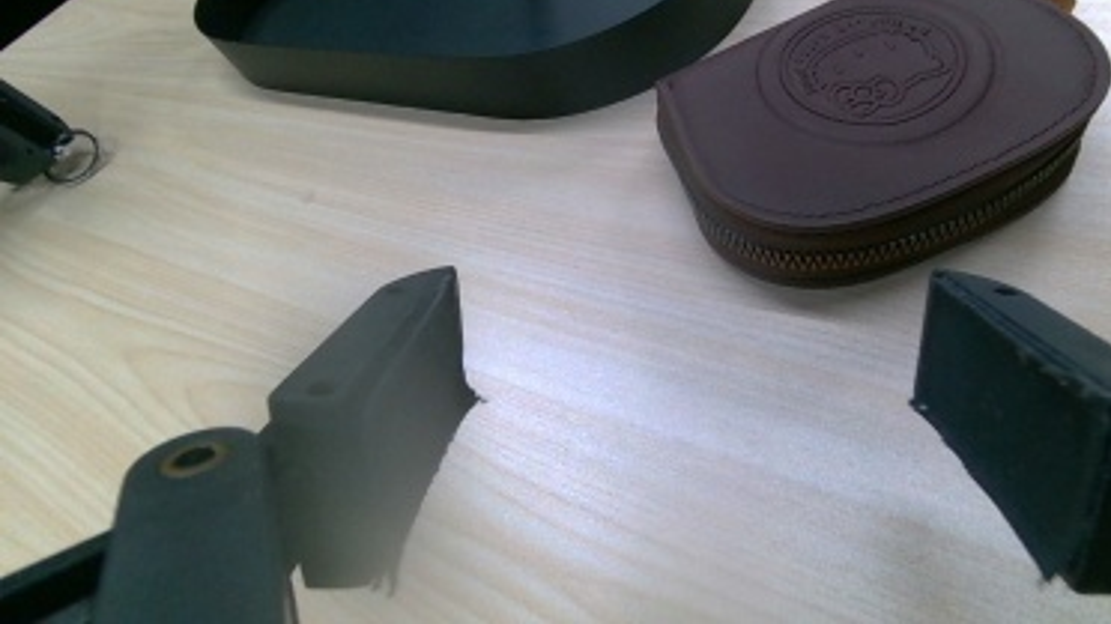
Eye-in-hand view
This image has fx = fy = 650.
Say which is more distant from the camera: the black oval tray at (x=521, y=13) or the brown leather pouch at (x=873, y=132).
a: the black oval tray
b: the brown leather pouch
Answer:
a
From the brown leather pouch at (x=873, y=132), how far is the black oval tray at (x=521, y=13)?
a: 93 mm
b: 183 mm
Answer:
b
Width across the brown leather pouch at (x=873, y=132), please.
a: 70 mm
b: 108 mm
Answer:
b
